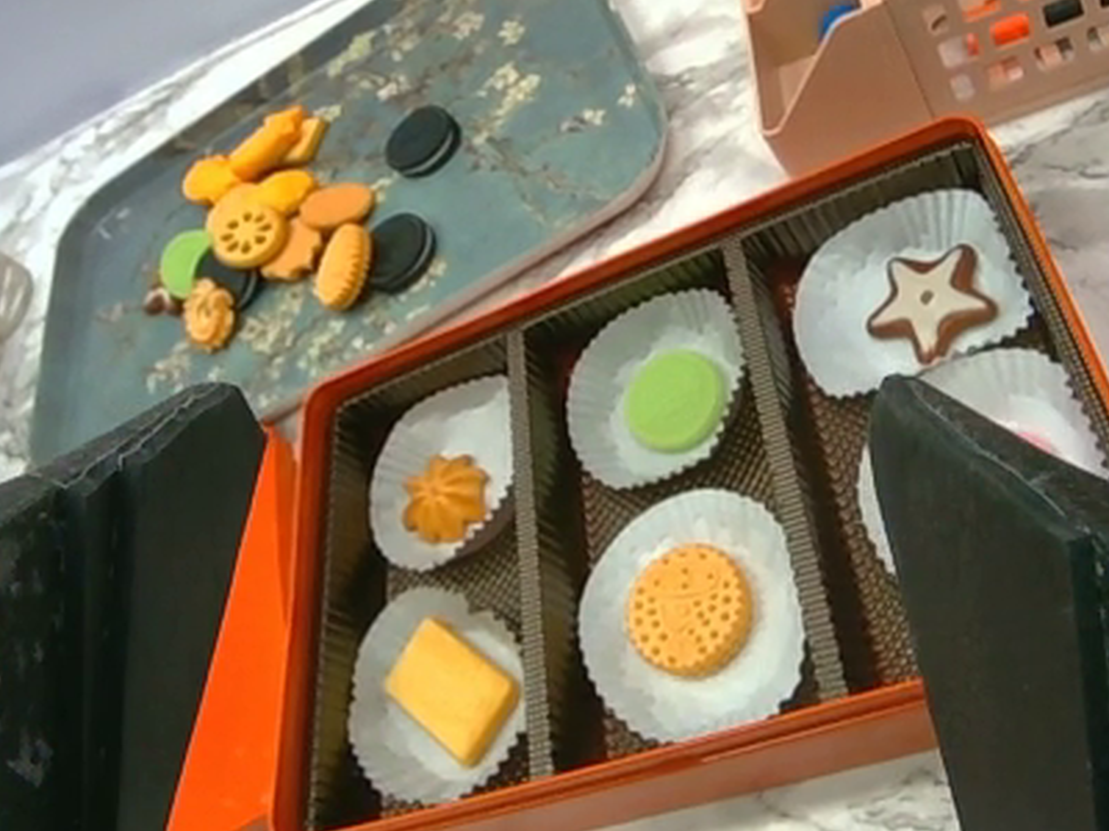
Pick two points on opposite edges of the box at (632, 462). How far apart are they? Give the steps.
Real span ≈ 21.2 cm
Edge pixels: (557, 284), (768, 784)
Span in pixels = sqrt((768 - 557)^2 + (784 - 284)^2) = 543 px
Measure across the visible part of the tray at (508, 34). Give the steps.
Real span ≈ 45.0 cm
Edge pixels: (35, 412), (621, 22)
Span in pixels = sqrt((621 - 35)^2 + (412 - 22)^2) = 704 px
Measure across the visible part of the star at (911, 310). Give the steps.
Real span ≈ 4.3 cm
Edge pixels: (868, 328), (973, 286)
Span in pixels = sqrt((973 - 868)^2 + (328 - 286)^2) = 113 px
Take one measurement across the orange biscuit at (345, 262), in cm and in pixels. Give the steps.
Real span ≈ 4.9 cm
Edge pixels: (330, 308), (358, 224)
Span in pixels = sqrt((358 - 330)^2 + (308 - 224)^2) = 89 px
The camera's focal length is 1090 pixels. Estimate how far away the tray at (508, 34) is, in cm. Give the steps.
Distance = focal length * real span / span in pixels = 1090 * 45.0 / 704 = 69.7 cm
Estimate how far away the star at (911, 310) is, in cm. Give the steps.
Distance = focal length * real span / span in pixels = 1090 * 4.3 / 113 = 41.5 cm
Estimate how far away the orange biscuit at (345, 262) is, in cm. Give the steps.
Distance = focal length * real span / span in pixels = 1090 * 4.9 / 89 = 60.0 cm
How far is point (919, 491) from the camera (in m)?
0.126
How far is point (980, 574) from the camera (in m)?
0.106
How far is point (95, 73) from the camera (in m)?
0.916
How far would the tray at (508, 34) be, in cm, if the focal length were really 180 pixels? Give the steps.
Distance = focal length * real span / span in pixels = 180 * 45.0 / 704 = 11.5 cm
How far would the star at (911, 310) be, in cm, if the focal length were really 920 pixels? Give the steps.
Distance = focal length * real span / span in pixels = 920 * 4.3 / 113 = 35.0 cm
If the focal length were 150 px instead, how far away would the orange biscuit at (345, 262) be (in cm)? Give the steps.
Distance = focal length * real span / span in pixels = 150 * 4.9 / 89 = 8.3 cm
